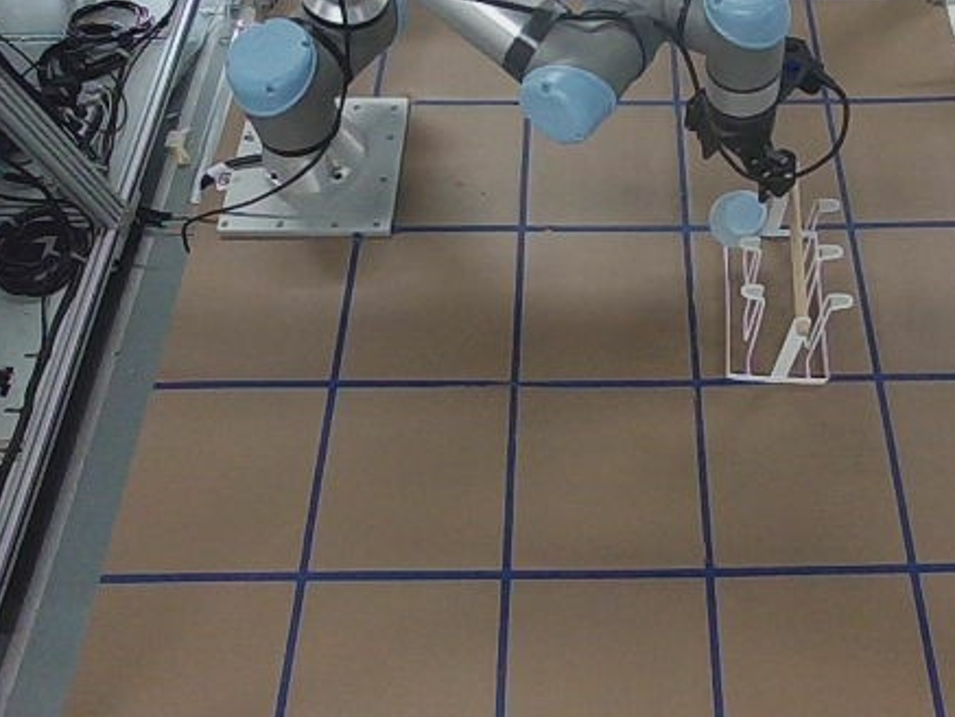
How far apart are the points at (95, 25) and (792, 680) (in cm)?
245.0
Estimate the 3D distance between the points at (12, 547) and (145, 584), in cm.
94.0
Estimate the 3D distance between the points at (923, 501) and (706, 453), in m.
0.265
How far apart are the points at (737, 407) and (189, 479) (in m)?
0.694
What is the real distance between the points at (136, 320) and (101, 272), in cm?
15.5
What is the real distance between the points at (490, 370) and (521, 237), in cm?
21.0
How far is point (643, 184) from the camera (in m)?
1.220
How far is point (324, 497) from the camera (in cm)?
98.8
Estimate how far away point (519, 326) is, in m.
1.102
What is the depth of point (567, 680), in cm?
88.9
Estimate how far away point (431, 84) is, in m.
1.313
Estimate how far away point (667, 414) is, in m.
1.038
